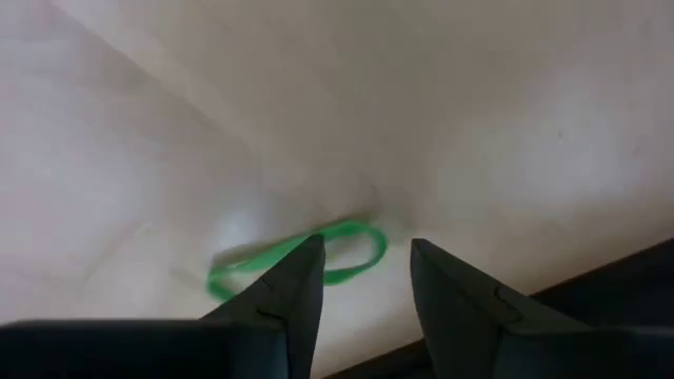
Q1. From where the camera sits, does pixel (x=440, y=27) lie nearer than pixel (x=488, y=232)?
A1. Yes.

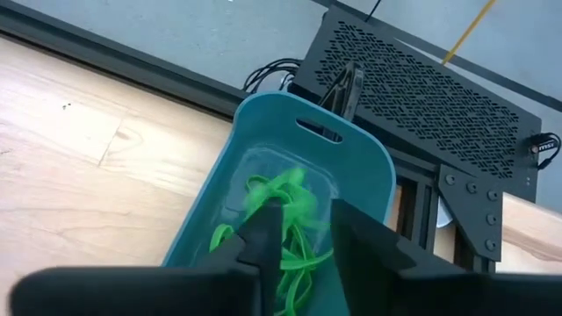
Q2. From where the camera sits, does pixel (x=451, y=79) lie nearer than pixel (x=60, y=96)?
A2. No.

